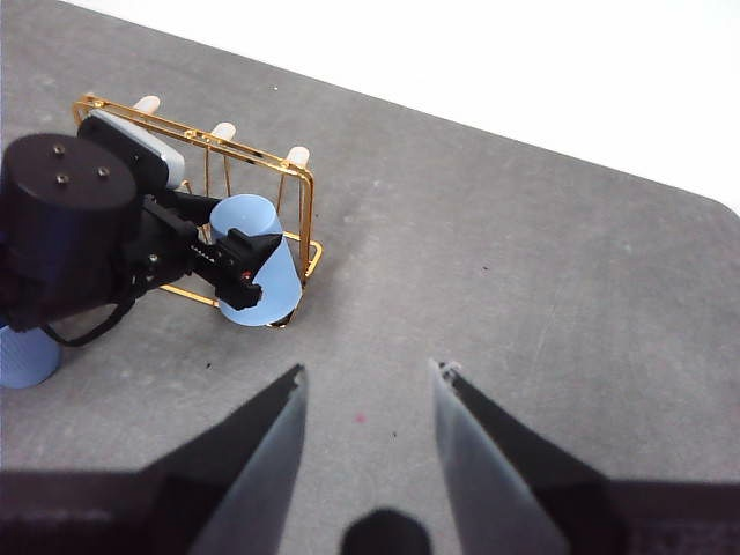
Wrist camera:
axial distance tip to the cup at [248, 213] (centimetres) ... 32
left/right shift for the cup at [248, 213] (centimetres) ... 11 to the left
